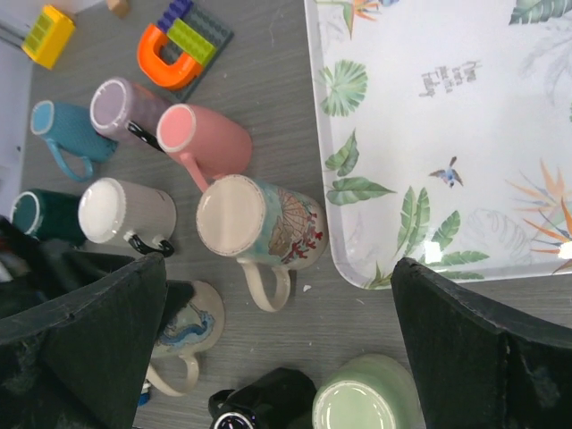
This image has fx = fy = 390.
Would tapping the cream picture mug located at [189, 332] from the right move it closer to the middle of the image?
no
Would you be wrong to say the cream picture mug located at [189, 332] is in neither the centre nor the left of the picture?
yes
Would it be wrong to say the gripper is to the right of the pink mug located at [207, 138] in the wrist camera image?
no
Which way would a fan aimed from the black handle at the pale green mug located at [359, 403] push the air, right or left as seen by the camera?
right
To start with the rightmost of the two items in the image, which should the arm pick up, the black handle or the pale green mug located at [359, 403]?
the pale green mug
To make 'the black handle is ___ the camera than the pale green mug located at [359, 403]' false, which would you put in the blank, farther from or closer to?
closer to
